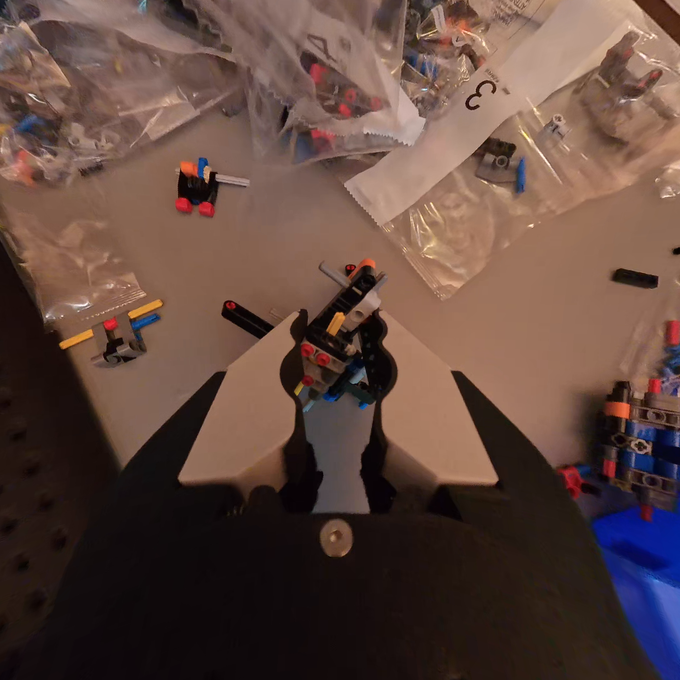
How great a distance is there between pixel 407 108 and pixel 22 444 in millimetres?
286

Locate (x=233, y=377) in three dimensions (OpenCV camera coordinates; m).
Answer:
(-0.033, 0.012, 0.090)

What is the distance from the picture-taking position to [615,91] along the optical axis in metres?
0.187

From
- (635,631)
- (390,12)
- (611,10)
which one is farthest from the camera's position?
(611,10)

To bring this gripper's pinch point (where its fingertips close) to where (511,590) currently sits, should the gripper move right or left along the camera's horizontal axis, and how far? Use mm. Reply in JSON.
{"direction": "right", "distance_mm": 26}

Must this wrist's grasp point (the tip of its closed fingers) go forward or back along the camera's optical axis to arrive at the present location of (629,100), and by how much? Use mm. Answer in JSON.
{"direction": "forward", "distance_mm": 33}

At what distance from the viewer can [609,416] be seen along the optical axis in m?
0.162

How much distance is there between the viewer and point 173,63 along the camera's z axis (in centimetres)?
21.8

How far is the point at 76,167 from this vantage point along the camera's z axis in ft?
0.678

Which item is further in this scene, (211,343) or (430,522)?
(211,343)

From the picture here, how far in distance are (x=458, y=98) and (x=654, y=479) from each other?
25.6 cm

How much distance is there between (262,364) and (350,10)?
0.130 metres

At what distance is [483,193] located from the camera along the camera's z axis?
20.0cm

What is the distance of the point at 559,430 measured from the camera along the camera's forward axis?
17.7cm

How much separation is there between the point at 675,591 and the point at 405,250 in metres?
0.204

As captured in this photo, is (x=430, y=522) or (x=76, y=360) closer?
(x=430, y=522)

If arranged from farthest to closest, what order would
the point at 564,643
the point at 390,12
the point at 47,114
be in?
the point at 47,114 > the point at 390,12 > the point at 564,643

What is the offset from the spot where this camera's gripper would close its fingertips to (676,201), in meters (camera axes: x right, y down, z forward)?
(0.233, -0.081, 0.045)

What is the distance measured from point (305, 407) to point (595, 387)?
183mm

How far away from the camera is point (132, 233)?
0.205m

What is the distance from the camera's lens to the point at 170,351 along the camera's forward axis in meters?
0.192

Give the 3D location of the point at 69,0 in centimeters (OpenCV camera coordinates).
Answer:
(-19.1, -23.9, 20.1)

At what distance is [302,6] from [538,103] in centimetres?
18.2

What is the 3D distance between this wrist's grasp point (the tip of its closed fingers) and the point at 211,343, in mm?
97

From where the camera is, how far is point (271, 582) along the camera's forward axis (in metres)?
0.044

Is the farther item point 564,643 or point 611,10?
point 611,10

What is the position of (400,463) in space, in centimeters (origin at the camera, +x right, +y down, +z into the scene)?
(1.5, 3.0, 6.9)
